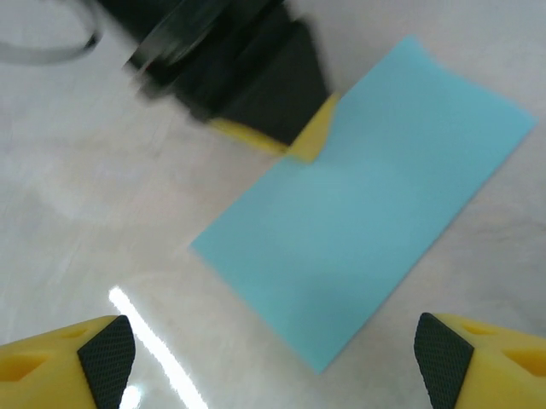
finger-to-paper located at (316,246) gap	11 cm
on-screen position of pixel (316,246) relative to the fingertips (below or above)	above
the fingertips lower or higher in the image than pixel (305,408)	higher
